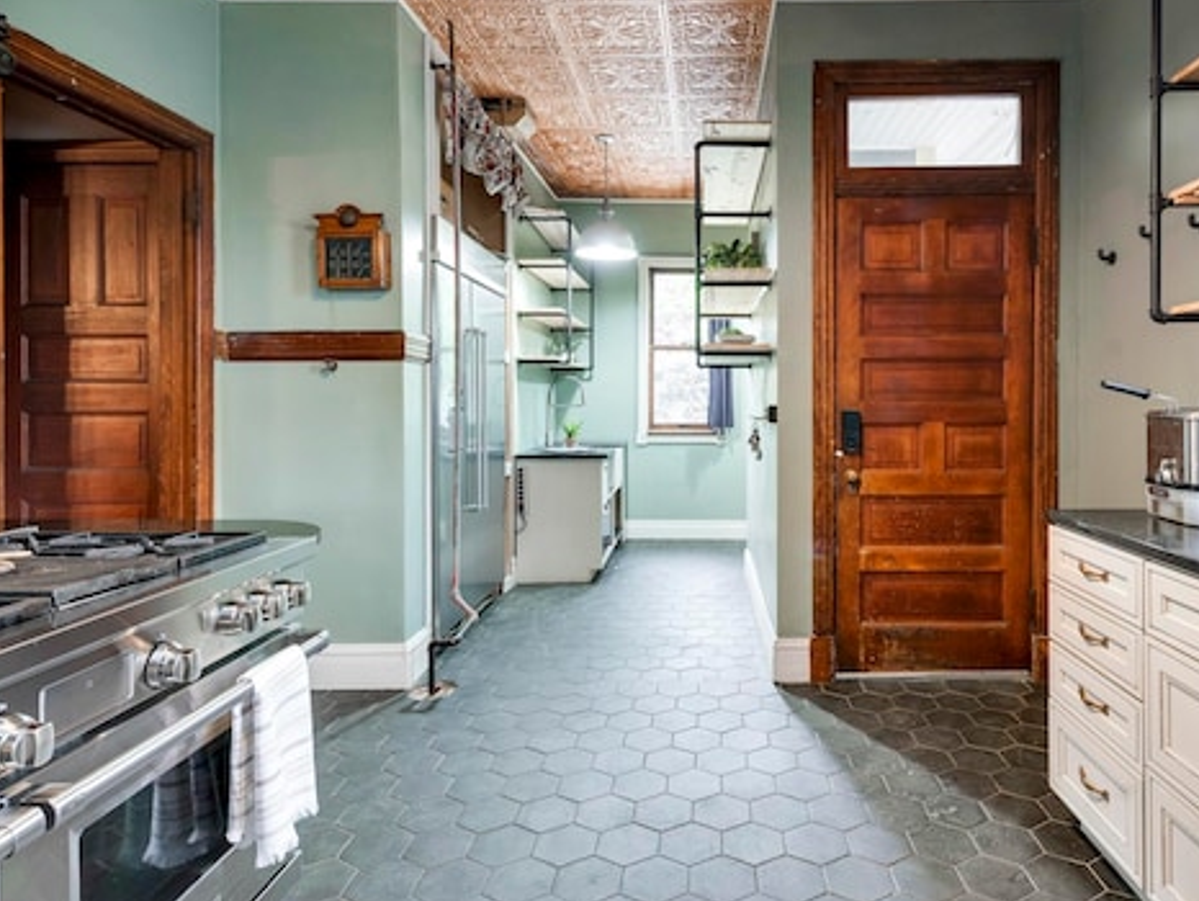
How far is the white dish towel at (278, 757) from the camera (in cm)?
127.5
